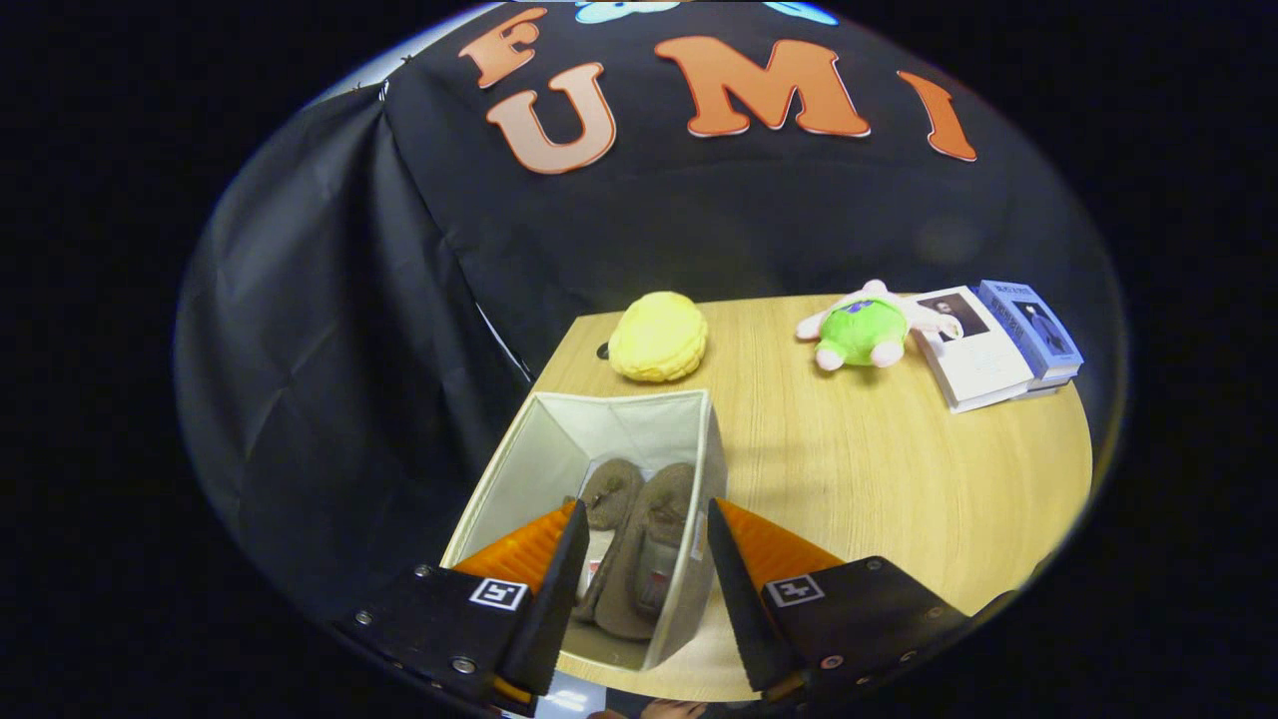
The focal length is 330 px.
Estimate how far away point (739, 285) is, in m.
0.680
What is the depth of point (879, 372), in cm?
41.2
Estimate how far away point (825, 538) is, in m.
0.275
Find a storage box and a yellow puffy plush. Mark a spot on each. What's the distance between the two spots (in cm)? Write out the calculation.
Storage box: at (654, 430), depth ≈ 31.5 cm
Yellow puffy plush: at (659, 336), depth ≈ 47.1 cm
Offset in the image plane ≈ 12.6 cm
Depth offset = 47.1 − 31.5 = 15.6 cm
Distance = √(offset in the image plane² + depth offset²) = √(12.6² + 15.6²) = 20.1 cm
